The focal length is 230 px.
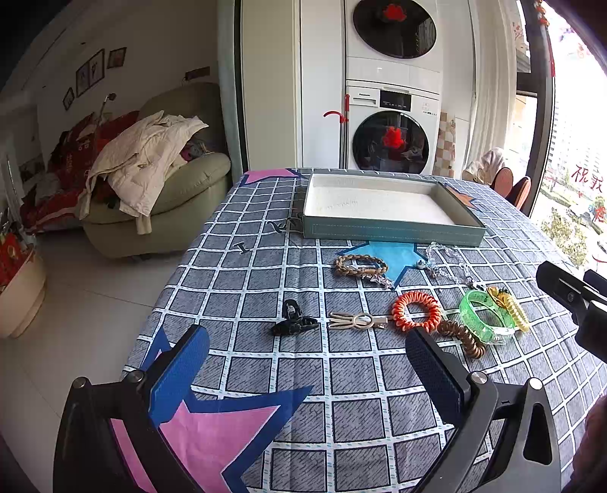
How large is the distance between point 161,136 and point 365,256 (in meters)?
1.128

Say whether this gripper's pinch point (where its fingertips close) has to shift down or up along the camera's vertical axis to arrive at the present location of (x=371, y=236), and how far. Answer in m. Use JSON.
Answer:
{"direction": "up", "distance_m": 0.066}

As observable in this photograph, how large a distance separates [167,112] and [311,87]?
94.8 cm

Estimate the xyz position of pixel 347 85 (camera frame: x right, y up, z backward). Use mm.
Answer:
(237, 998, -1058)

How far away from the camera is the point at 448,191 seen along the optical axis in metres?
0.408

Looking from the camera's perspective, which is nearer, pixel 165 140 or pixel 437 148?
pixel 165 140

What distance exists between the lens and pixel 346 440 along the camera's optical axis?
4.98 inches

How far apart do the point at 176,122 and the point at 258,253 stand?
1.195 m

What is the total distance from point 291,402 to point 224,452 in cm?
6.6

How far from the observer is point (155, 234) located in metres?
0.970

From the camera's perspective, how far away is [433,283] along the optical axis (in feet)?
0.820

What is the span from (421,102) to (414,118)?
0.125m

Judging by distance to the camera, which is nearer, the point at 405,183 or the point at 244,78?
the point at 405,183

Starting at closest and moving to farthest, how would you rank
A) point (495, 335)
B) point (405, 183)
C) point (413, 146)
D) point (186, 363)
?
1. point (186, 363)
2. point (495, 335)
3. point (405, 183)
4. point (413, 146)

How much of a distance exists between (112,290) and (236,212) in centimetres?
114.4

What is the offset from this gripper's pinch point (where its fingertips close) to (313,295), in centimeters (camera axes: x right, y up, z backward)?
(0.8, -0.2, -11.1)

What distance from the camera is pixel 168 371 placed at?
0.068m

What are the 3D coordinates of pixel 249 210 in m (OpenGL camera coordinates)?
(-0.103, 0.088, -0.409)

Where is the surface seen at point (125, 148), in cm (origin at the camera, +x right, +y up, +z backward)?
(-84.0, 51.5, -75.6)

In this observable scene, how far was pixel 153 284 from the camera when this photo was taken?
3.353 feet

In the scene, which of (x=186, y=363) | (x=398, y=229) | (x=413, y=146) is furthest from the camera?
(x=413, y=146)

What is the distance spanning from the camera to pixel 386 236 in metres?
0.312

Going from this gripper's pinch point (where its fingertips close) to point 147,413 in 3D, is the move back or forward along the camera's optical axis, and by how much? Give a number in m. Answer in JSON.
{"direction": "back", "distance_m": 0.083}

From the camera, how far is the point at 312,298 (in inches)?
9.37

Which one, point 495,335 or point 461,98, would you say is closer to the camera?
point 495,335

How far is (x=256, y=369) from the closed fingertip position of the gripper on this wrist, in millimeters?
85

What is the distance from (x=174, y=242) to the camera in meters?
1.022
